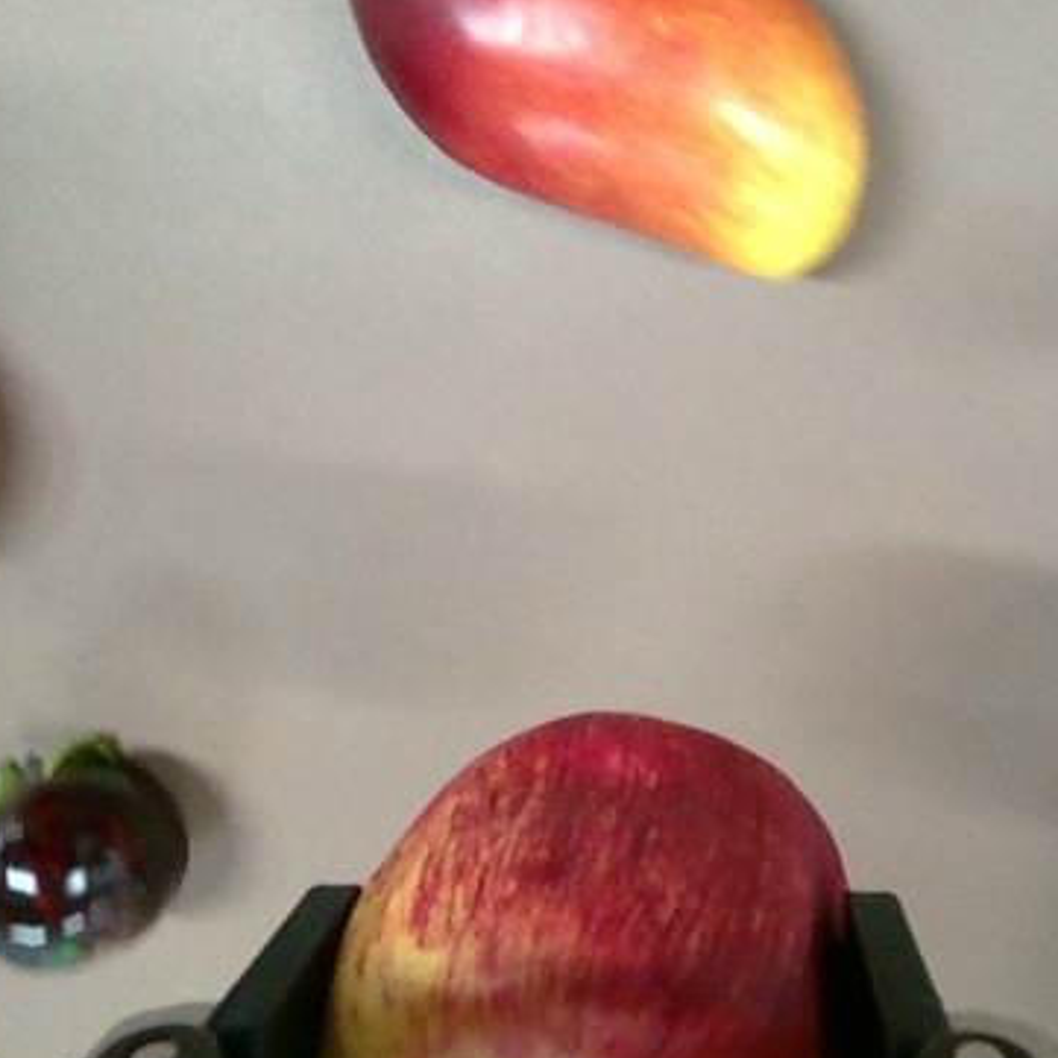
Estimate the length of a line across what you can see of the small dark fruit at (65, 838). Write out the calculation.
Physical size ≈ 5.8 cm
Endpoints: (46, 764), (95, 954)
Size in the image = √((95 - 46)² + (954 - 764)²) = 196 px
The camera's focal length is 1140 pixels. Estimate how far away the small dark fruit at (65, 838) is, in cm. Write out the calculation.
Distance = focal length · physical size / size in the image = 1140 · 5.8 / 196 = 33.7 cm
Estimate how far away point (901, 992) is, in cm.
12.8
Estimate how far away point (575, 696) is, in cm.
32.7
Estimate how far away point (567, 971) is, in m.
0.12
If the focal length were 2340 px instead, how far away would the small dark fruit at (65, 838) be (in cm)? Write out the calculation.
Distance = focal length · physical size / size in the image = 2340 · 5.8 / 196 = 69.2 cm
